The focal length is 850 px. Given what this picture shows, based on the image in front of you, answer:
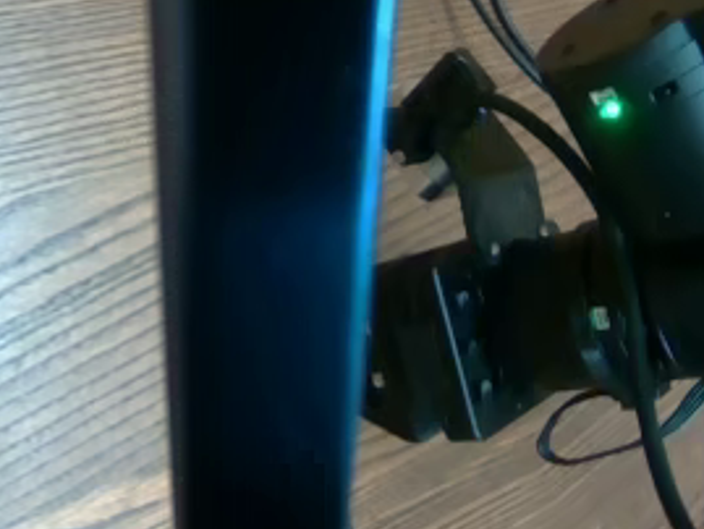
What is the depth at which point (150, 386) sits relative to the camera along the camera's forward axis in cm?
34.5

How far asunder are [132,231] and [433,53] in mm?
203

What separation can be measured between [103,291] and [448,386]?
0.143 m

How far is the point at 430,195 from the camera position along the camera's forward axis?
33.2cm

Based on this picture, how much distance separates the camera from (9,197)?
1.049 feet

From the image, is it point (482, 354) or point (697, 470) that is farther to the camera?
point (697, 470)

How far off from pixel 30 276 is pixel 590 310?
0.672 feet

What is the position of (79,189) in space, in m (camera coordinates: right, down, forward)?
(-0.111, -0.030, 0.338)

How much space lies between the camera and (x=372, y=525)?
1.313 feet

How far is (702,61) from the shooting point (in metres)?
0.224

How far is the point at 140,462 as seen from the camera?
0.337m

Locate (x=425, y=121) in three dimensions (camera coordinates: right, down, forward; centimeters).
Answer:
(2.6, -5.2, 31.5)

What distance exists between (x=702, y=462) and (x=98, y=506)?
0.395 m

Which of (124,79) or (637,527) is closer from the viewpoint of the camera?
(124,79)

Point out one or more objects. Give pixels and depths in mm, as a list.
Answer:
- phone (263,205): 45 mm

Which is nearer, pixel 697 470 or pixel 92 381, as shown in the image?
pixel 92 381

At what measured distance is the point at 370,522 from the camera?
1.311ft

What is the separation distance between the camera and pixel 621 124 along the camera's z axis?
0.236 meters
